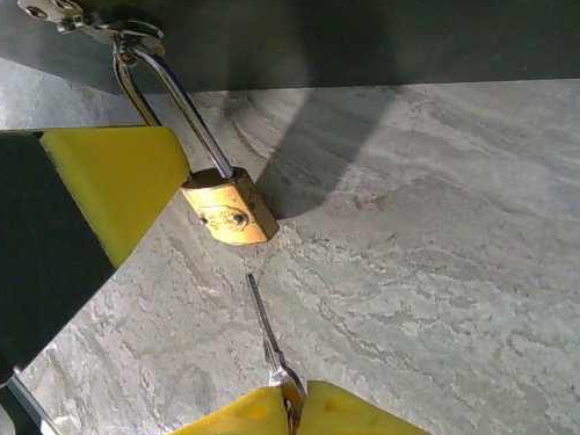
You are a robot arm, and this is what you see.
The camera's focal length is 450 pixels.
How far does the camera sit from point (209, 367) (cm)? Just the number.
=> 17.9
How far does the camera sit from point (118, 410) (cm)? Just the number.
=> 21.8
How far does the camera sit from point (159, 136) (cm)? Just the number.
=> 14.3
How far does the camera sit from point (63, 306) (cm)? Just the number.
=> 9.8
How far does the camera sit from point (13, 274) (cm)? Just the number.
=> 9.3
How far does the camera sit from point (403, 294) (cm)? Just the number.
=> 13.1
